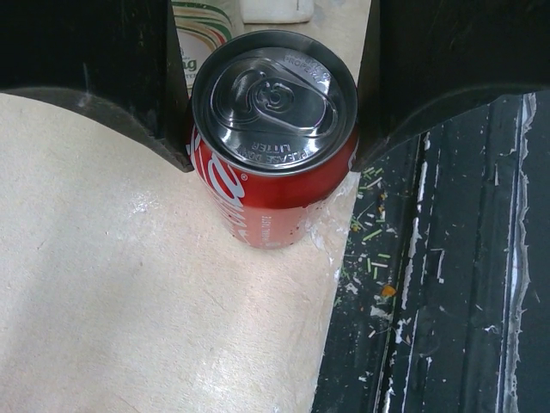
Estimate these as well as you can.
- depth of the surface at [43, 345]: 8 inches
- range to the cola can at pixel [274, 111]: 4 inches
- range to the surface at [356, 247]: 9 inches
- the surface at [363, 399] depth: 8 inches
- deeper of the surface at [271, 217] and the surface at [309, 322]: the surface at [309, 322]
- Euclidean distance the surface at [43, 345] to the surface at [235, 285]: 5 inches
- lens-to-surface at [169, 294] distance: 8 inches
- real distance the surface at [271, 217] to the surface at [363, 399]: 5 inches
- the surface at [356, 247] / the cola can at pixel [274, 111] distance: 6 inches
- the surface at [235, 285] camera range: 8 inches
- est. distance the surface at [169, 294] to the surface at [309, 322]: 3 inches
